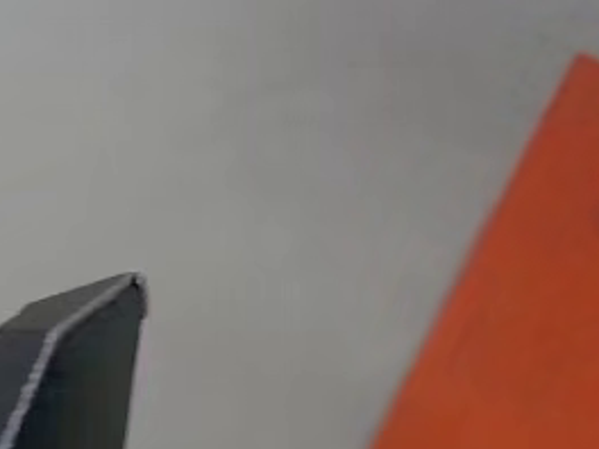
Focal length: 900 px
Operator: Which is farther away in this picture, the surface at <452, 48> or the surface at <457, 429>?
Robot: The surface at <452, 48>
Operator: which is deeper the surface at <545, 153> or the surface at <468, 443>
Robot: The surface at <545, 153>
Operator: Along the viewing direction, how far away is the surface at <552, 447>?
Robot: 16.5 cm
